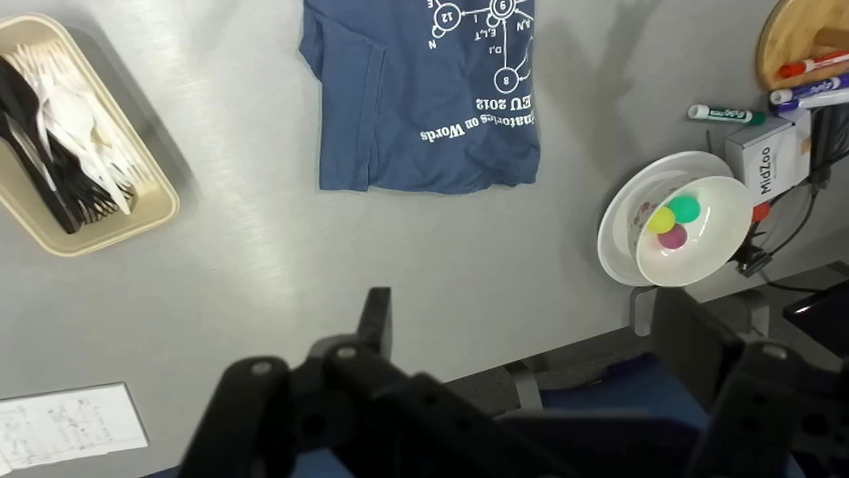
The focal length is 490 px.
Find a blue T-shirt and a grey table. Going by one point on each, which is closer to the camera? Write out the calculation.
Blue T-shirt: pixel (424, 99), depth ≈ 54.9 cm
Grey table: pixel (251, 318), depth ≈ 67.4 cm
Compare the depths: 54.9 < 67.4
Answer: blue T-shirt
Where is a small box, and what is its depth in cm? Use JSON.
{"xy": [763, 157], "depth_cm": 67.1}
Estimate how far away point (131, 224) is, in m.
0.54
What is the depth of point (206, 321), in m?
0.66
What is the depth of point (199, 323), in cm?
66.1
